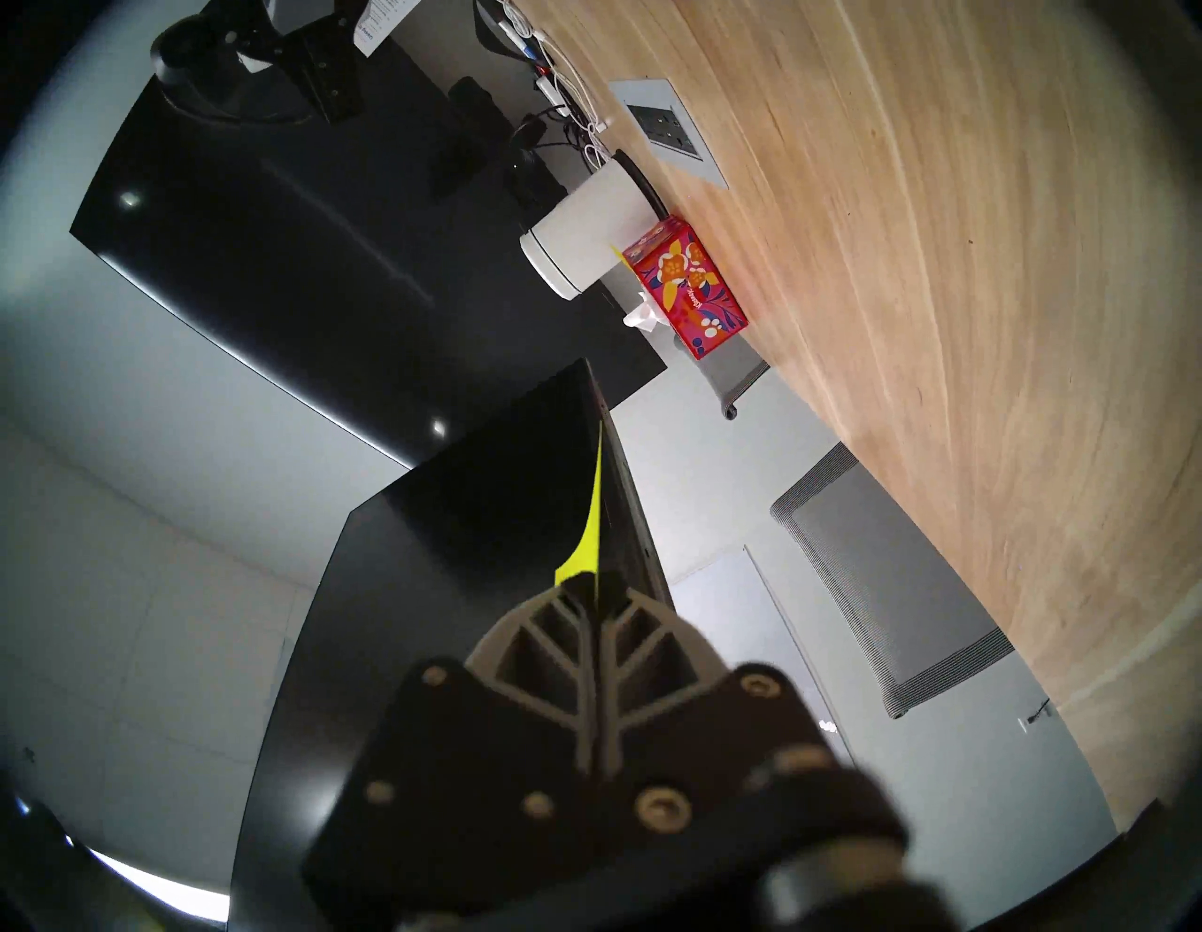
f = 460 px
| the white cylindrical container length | 0.246 m. |
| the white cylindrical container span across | 0.161 m. |
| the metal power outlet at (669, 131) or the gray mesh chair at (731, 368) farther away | The gray mesh chair. |
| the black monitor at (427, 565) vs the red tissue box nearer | The black monitor. |
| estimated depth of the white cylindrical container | 0.857 m. |
